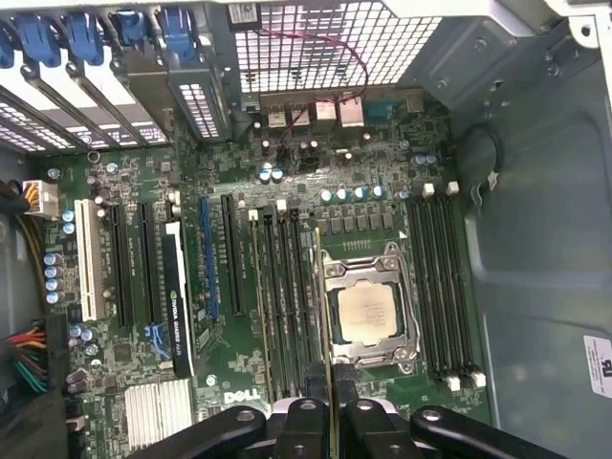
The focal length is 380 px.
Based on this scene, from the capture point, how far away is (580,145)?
19.2 centimetres

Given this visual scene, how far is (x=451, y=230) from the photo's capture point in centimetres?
30.2

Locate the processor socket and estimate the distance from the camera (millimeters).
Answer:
(368,316), 286 millimeters

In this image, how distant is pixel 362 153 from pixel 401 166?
0.03 m

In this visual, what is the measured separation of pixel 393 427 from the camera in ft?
0.33

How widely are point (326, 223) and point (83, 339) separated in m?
0.19

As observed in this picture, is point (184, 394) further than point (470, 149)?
No

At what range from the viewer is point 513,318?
0.26 metres

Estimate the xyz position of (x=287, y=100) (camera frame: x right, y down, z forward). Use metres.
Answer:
(-0.012, -0.097, 0.274)

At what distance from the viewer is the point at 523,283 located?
0.25 meters

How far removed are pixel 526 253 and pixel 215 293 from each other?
0.22 m

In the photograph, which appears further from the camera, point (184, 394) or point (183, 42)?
point (184, 394)

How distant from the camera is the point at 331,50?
218mm

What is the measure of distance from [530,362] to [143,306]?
270 mm

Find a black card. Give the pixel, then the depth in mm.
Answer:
(173,297), 214 mm

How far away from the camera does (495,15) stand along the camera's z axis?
0.576 ft

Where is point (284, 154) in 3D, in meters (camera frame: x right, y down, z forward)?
(-0.015, -0.063, 0.296)

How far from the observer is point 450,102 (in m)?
0.26

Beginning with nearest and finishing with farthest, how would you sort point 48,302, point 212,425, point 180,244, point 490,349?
point 212,425
point 180,244
point 48,302
point 490,349
